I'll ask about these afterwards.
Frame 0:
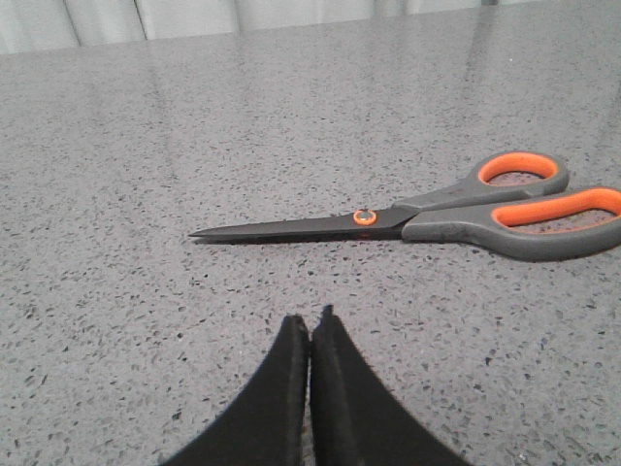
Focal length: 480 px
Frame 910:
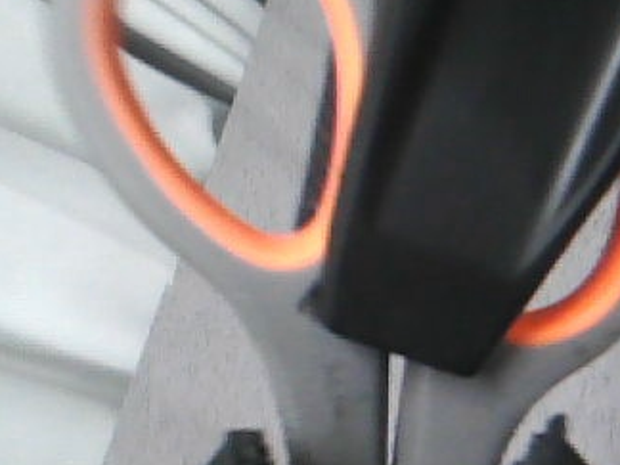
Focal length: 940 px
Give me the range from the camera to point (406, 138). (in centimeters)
Roughly 9 centimeters.
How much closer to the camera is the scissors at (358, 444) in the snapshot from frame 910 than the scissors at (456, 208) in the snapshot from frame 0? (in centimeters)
11 centimeters.
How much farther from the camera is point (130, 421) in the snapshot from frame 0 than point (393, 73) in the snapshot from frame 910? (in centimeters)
6 centimeters.
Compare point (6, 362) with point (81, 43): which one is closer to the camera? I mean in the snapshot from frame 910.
Point (81, 43).
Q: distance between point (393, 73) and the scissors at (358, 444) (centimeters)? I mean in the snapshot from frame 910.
Roughly 4 centimeters.
